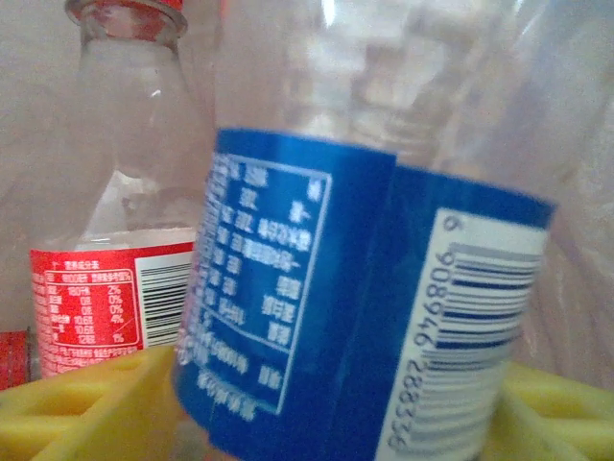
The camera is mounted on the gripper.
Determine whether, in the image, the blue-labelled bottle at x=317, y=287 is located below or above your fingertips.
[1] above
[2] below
[1]
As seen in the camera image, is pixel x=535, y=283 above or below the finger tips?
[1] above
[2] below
[1]
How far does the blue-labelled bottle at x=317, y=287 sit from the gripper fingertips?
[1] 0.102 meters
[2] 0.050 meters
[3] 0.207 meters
[2]
